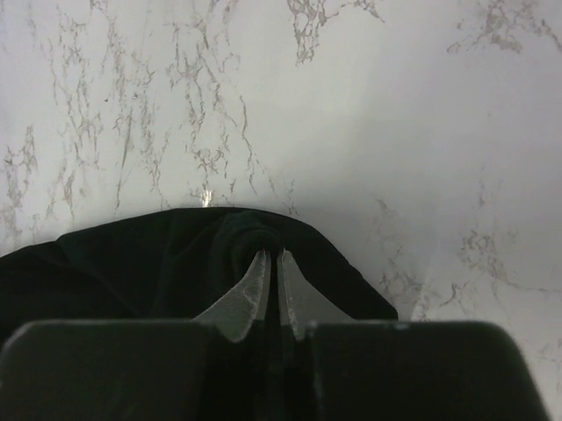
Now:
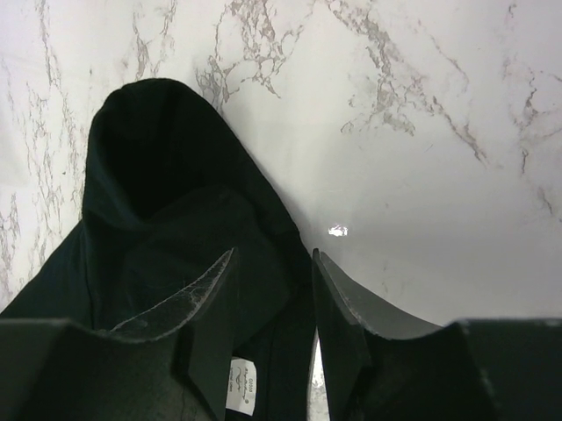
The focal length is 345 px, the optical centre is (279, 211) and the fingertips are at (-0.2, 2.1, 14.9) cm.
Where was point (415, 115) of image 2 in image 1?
[523, 35]
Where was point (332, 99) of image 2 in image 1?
[440, 23]
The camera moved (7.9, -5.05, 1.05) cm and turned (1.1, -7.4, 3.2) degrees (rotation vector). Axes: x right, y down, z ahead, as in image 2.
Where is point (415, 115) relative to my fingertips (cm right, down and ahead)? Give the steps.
Same point in image 1: (523, 35)
Lens distortion: small
With the camera's turn undone = (523, 35) rotated by (-1.1, 7.4, -3.2) degrees = (582, 9)
Disparity in x = 582 - 415 = 167 px
Pixels from centre = 582 - 279 = 303 px
Depth = (focal length × move right - pixels from centre × move ahead) / disparity = (345 × 7.9 - 303 × 1.05) / 167 = (2725.5 - 318.15) / 167 = 2407.35 / 167 = 14.4 cm
Right of the camera = (x - centre x) × depth / focal length = (415 - 279) × 14.4 / 345 = 5.7 cm
Down from the camera = (y - centre y) × depth / focal length = (115 - 211) × 14.4 / 345 = -4.0 cm
Offset = (right, down, depth) - fingertips = (5.7, -4.0, 14.4) - (-0.2, 2.1, 14.9) = (5.9, -6.1, -0.5) cm
Between the fingers? no
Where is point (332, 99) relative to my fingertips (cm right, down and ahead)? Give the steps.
Same point in image 1: (440, 23)
Lens distortion: small
With the camera's turn undone = (440, 23) rotated by (-1.1, 7.4, -3.2) degrees = (484, 8)
Disparity in x = 484 - 332 = 152 px
Pixels from centre = 484 - 279 = 205 px
Depth = (focal length × move right - pixels from centre × move ahead) / disparity = (345 × 7.9 - 205 × 1.05) / 152 = (2725.5 - 215.25) / 152 = 2510.25 / 152 = 16.5 cm
Right of the camera = (x - centre x) × depth / focal length = (332 - 279) × 16.5 / 345 = 2.5 cm
Down from the camera = (y - centre y) × depth / focal length = (99 - 211) × 16.5 / 345 = -5.4 cm
Offset = (right, down, depth) - fingertips = (2.5, -5.4, 16.5) - (-0.2, 2.1, 14.9) = (2.7, -7.5, 1.6) cm
Between the fingers? no
